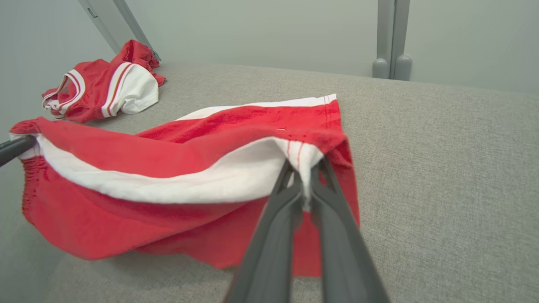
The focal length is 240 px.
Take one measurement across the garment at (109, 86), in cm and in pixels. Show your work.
Real size ≈ 22.3 cm
Opposite edges: (52, 113), (158, 65)
Apparent size = sqrt((158 - 52)^2 + (113 - 65)^2) = 116 px
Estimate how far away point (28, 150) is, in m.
0.201
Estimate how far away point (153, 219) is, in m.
0.169
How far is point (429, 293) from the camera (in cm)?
16.0
